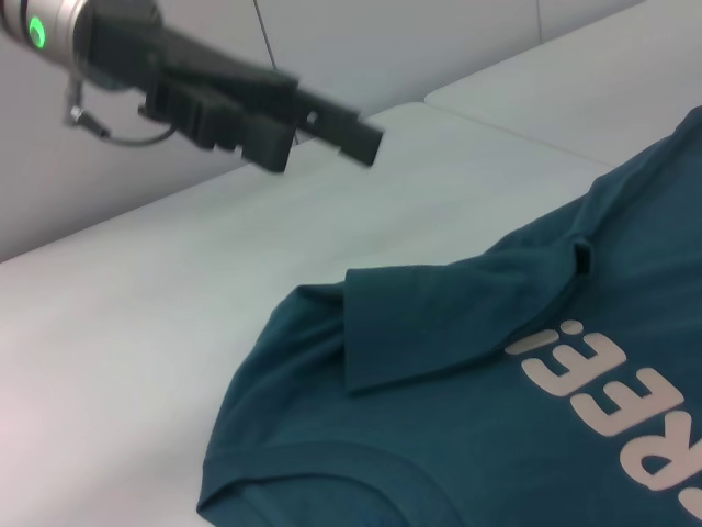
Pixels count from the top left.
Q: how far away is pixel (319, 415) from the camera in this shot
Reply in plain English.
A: Seen from the camera, pixel (319, 415) lies at a depth of 0.420m.
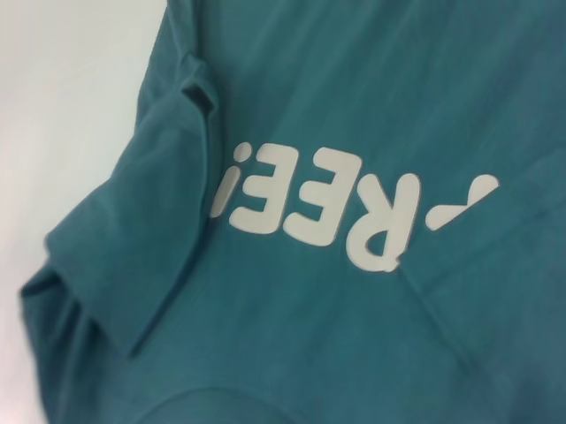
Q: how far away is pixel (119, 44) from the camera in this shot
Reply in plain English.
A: Seen from the camera, pixel (119, 44) lies at a depth of 0.467m.
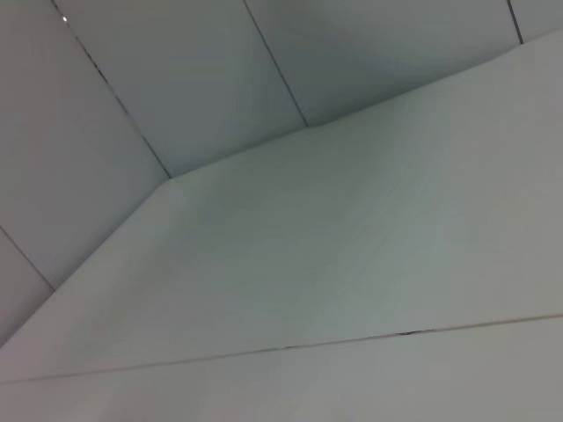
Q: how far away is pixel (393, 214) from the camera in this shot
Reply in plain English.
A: Seen from the camera, pixel (393, 214) lies at a depth of 0.581m.
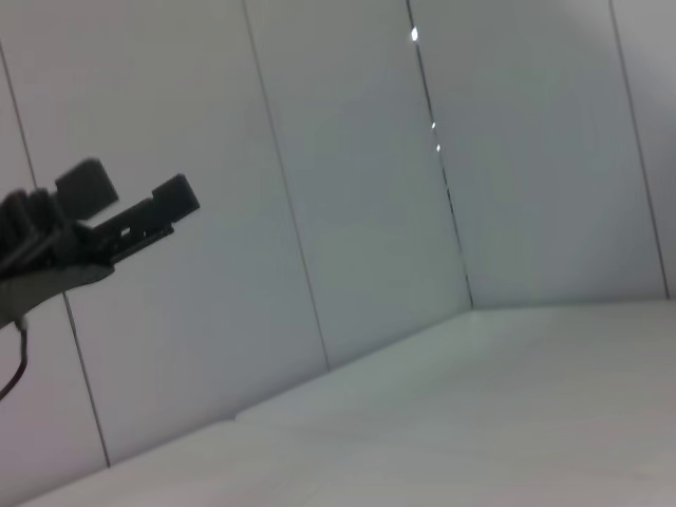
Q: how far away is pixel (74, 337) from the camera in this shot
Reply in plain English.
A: Seen from the camera, pixel (74, 337) lies at a depth of 0.831m.
